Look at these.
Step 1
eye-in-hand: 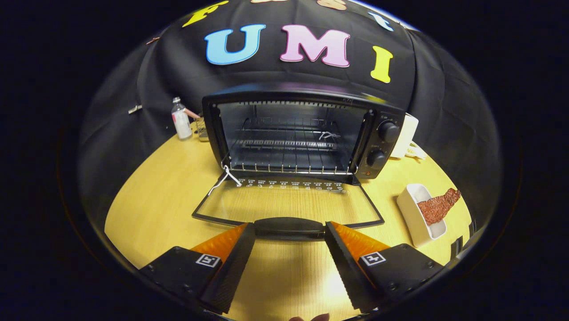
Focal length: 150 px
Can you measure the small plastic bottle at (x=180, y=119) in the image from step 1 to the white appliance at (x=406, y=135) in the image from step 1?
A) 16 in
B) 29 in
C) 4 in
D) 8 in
B

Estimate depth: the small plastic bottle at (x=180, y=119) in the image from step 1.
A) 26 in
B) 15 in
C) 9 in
B

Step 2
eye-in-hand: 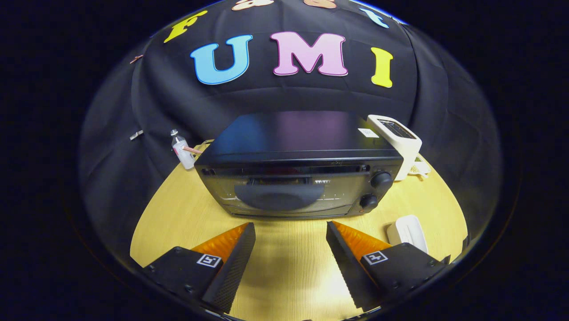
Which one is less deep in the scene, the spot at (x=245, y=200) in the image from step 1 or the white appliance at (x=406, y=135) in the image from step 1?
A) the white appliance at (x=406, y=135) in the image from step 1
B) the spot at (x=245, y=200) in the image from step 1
B

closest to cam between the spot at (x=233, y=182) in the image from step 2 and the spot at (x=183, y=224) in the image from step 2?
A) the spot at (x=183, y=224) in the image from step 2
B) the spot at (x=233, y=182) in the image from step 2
B

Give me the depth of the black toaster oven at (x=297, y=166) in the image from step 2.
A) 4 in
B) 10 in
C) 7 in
C

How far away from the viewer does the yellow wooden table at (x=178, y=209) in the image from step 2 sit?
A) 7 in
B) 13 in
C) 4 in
B

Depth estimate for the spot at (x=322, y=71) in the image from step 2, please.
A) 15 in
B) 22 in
B

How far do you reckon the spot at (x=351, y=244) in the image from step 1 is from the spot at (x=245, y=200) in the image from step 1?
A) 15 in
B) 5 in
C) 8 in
C

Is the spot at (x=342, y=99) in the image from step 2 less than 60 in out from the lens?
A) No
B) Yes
B

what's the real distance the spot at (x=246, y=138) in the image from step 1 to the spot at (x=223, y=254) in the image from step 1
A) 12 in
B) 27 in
A

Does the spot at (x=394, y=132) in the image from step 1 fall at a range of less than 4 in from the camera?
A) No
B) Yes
A

